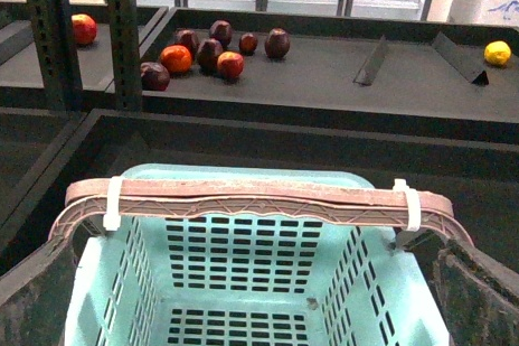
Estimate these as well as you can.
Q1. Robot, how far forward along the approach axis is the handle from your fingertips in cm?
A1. 16.1

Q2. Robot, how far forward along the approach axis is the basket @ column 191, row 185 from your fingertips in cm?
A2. 17.1

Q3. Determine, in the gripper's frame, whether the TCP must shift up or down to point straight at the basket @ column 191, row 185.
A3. down

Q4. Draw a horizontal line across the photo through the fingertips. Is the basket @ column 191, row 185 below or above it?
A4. above

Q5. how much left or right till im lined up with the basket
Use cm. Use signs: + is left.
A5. 2.2

